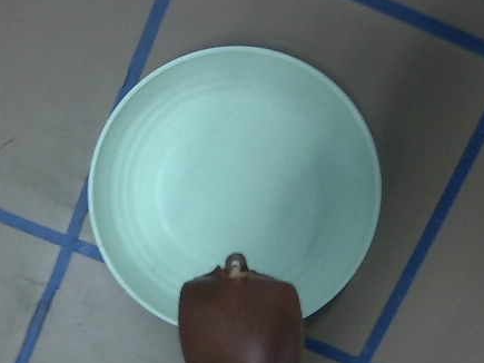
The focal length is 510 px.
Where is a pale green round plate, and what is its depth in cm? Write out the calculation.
Position in the image: (234, 150)
Edge pixels: (89, 191), (379, 174)
Apparent size = sqrt((379 - 89)^2 + (191 - 174)^2) = 290 px
Real size: about 19.8 cm
Distance from the camera = focal length * real size / apparent size = 510 * 19.8 / 290 = 34.8 cm
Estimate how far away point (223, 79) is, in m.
0.358
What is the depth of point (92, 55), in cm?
37.0
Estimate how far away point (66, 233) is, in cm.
39.2
